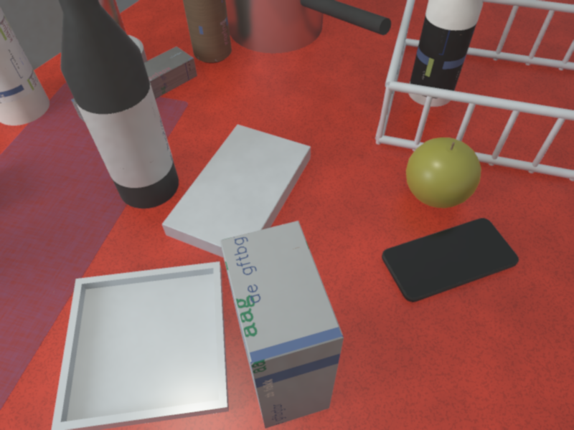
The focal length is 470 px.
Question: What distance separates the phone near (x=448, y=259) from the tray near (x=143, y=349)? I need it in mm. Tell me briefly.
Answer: Going straight from the phone near (x=448, y=259) to the tray near (x=143, y=349) covers 336 millimeters.

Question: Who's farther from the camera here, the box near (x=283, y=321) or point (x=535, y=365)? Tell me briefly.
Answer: Between the box near (x=283, y=321) and point (x=535, y=365), the object deeper in the scene is point (x=535, y=365).

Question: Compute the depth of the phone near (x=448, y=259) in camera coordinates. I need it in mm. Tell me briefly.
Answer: The camera is separated from the phone near (x=448, y=259) by 516 millimeters.

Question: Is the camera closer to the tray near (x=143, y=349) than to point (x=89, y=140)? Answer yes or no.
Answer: Yes

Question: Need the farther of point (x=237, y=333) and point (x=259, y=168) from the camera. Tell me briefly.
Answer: As for point (x=237, y=333) and point (x=259, y=168), the farther away is point (x=259, y=168).

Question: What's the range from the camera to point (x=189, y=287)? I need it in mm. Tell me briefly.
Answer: Point (x=189, y=287) lies at roughly 505 millimeters from the camera.

